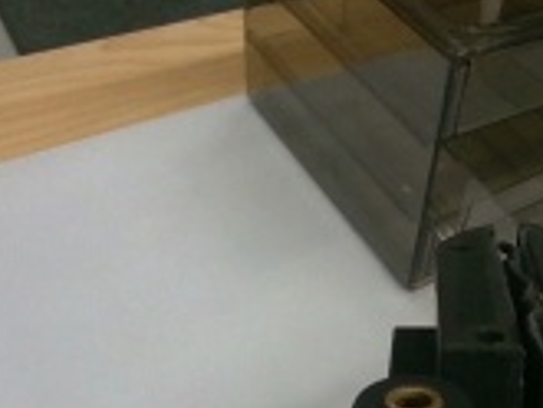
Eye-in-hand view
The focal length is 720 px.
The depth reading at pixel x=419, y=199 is 9.3 inches.
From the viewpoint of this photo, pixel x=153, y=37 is 16.6 inches away.
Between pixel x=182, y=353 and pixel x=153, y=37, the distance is 8.6 inches.
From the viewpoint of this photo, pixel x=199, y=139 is 13.0 inches away.
